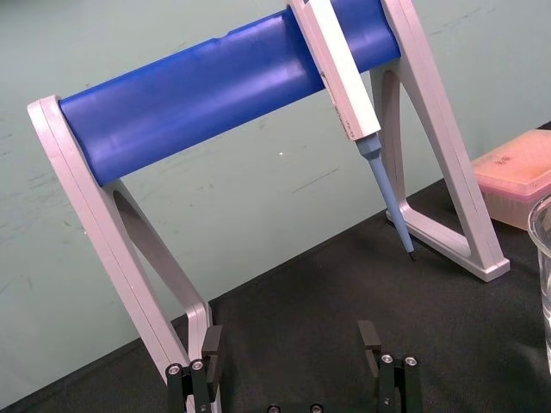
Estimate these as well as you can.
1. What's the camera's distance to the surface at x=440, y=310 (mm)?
The surface at x=440, y=310 sits about 275 millimetres away.
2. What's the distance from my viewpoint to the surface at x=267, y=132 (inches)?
It's 25.8 inches away.
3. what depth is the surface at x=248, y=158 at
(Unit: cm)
That's 66.3 centimetres.
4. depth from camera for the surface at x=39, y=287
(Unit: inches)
About 25.5 inches from the camera.
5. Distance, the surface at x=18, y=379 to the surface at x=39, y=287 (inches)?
It comes to 8.8 inches.
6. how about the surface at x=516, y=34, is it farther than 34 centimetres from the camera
Yep
